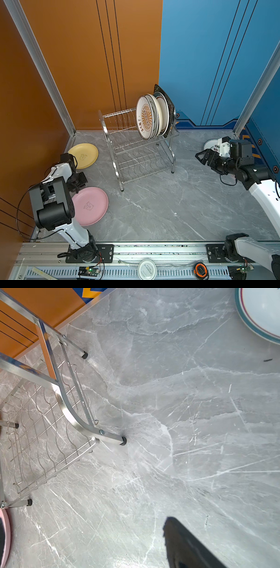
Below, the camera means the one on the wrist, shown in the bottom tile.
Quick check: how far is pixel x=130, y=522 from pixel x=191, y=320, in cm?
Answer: 34.3 cm.
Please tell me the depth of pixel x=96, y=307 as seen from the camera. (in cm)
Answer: 45.2 cm.
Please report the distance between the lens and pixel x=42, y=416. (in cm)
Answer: 47.6 cm.
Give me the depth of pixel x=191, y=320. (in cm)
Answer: 35.6 cm.
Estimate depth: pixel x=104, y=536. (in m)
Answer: 0.355 m.
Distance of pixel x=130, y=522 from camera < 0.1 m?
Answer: Nope.
